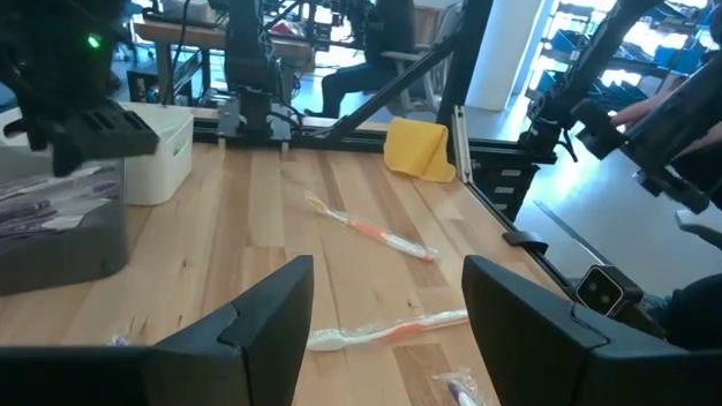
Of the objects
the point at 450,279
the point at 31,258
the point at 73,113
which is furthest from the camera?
the point at 450,279

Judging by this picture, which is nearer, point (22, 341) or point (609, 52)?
point (22, 341)

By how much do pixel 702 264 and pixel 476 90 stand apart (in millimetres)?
2449

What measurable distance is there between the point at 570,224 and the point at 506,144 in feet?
6.532

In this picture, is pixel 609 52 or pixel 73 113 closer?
pixel 73 113

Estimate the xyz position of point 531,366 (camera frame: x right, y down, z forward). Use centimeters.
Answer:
(3.4, 3.2, 7.3)

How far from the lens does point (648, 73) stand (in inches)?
176.87

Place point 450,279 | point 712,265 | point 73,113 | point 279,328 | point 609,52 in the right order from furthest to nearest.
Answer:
point 712,265 → point 609,52 → point 450,279 → point 73,113 → point 279,328

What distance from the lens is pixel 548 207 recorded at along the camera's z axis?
2.646m

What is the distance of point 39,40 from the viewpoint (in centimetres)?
25.3

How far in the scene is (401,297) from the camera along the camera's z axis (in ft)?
1.265

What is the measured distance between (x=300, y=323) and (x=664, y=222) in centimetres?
348.2

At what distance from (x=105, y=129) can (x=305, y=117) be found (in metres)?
0.530

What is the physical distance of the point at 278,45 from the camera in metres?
1.773

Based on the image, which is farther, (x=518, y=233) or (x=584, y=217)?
(x=584, y=217)

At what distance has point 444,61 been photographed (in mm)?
677

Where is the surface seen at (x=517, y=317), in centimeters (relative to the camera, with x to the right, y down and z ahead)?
(3.3, 2.4, 7.7)

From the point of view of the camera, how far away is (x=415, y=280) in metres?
0.411

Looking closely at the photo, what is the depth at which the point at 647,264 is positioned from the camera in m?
2.181

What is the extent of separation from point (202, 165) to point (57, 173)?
9.81 inches

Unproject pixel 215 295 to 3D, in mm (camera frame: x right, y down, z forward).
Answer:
(-137, 87, 348)

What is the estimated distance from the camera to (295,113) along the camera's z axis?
2.337 ft

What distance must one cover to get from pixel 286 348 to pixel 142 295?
31.9cm
